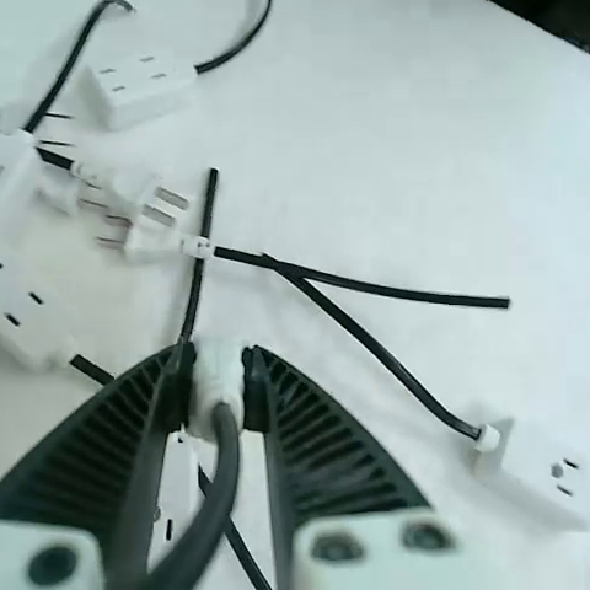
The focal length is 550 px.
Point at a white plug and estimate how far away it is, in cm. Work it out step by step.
Position in the image: (531, 467)
Opposite edges: (524, 507), (562, 444)
Size in the image = √((562 − 524)² + (507 − 444)²) = 74 px
Physical size ≈ 3.1 cm
Distance = focal length × physical size / size in the image = 550 × 3.1 / 74 = 23.0 cm
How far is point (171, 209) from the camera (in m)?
0.27
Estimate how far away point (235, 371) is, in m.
0.13
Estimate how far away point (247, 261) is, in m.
0.26
